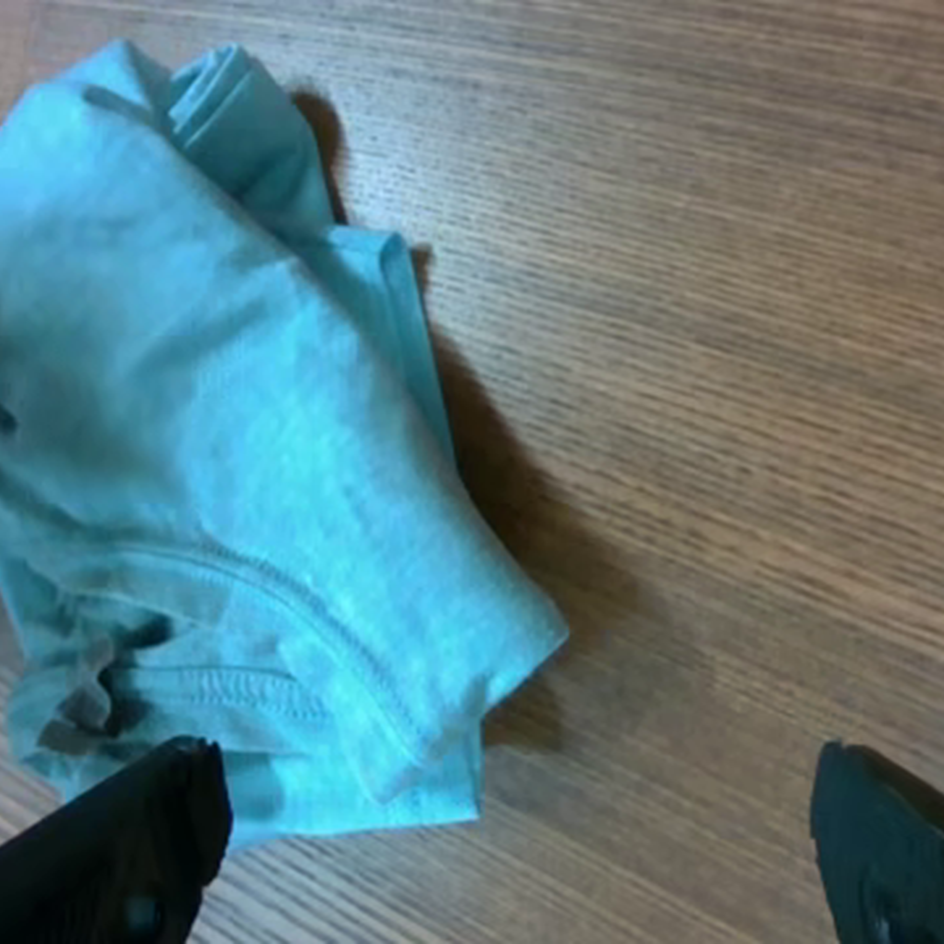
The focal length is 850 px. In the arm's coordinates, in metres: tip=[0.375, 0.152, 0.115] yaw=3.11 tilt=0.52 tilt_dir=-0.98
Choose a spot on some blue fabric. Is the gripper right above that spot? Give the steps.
Blue fabric: at (156, 355)
Spot straight below the gripper: (679, 603)
Gap right in the image ≈ -0.129 m
Gap up in the image ≈ 0.063 m
Image right, in the arm's axes = (cos(yaw), sin(yaw)) = (cos(3.11), sin(3.11)) = (-1.000, 0.032)
Image up, in the arm's axes = (-sin(yaw), cos(yaw)) = (-0.032, -1.000)
Move = gap right × image right + gap up × image up = -0.129 × (-1.000, 0.032) + 0.063 × (-0.032, -1.000) = (0.127, -0.067) m
Target = tip + move = (0.375, 0.152) + (0.127, -0.067) = (0.502, 0.085) m
Length of the move = √(0.127² + (-0.067)²) = 0.144 m
Lined up (within 0.02 m)? 0.144 ≥ 0.02, so no
